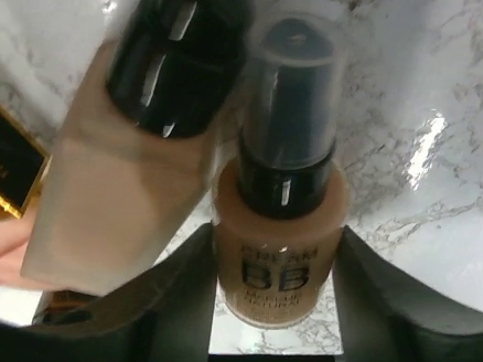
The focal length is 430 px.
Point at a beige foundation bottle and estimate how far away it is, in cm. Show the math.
Location: (136, 140)
Endpoints: (75, 96), (215, 140)
Span in the image = sqrt((215 - 75)**2 + (140 - 96)**2) = 147 px
Real span ~ 2.9 cm
Distance = focal length * real span / span in the image = 430 * 2.9 / 147 = 8.5 cm
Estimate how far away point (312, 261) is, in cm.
11.4
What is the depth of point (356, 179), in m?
0.139
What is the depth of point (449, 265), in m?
0.183
